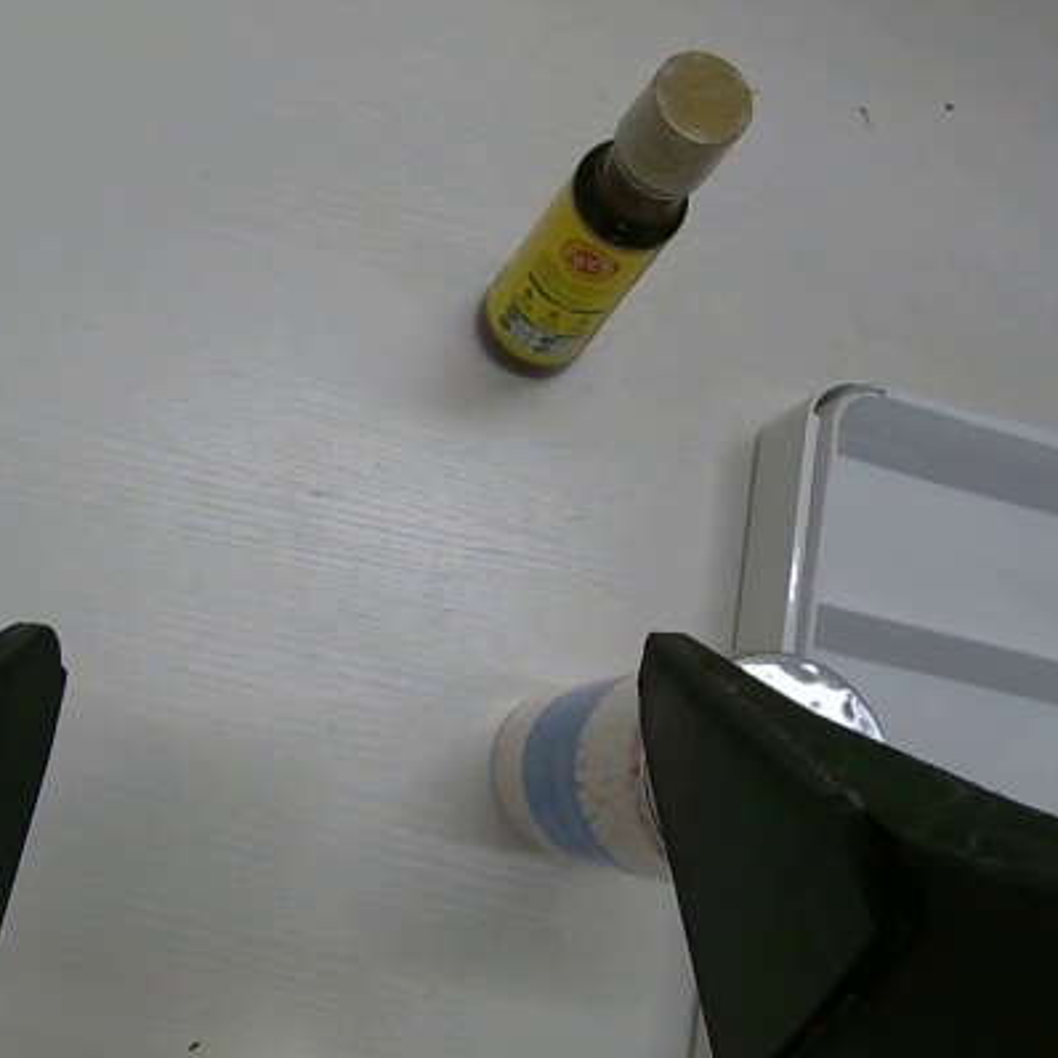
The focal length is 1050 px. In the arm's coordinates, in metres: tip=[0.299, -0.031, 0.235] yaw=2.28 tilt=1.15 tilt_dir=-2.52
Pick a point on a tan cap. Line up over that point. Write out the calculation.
Tan cap: at (676, 134)
Spot straight below the gripper: (238, 744)
Gap right in the image ≈ 0.096 m
Gap up in the image ≈ 0.147 m
Image right, in the arm's axes = (cos(yaw), sin(yaw)) = (cos(2.28), sin(2.28)) = (-0.651, 0.759)
Image up, in the arm's axes = (-sin(yaw), cos(yaw)) = (-0.759, -0.651)
Move = gap right × image right + gap up × image up = 0.096 × (-0.651, 0.759) + 0.147 × (-0.759, -0.651) = (-0.174, -0.023) m
Target = tip + move = (0.299, -0.031) + (-0.174, -0.023) = (0.125, -0.054) m
Length of the move = √((-0.174)² + (-0.023)²) = 0.176 m
Lined up before moving (within 0.02 m)? 0.176 ≥ 0.02, so no
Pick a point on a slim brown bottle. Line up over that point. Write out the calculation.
Slim brown bottle: at (623, 206)
Spot straight below the gripper: (238, 744)
Gap right in the image ≈ 0.097 m
Gap up in the image ≈ 0.148 m
Image right, in the arm's axes = (cos(yaw), sin(yaw)) = (cos(2.28), sin(2.28)) = (-0.651, 0.759)
Image up, in the arm's axes = (-sin(yaw), cos(yaw)) = (-0.759, -0.651)
Move = gap right × image right + gap up × image up = 0.097 × (-0.651, 0.759) + 0.148 × (-0.759, -0.651) = (-0.175, -0.023) m
Target = tip + move = (0.299, -0.031) + (-0.175, -0.023) = (0.124, -0.054) m
Length of the move = √((-0.175)² + (-0.023)²) = 0.177 m
Lined up before moving (within 0.02 m)? 0.177 ≥ 0.02, so no
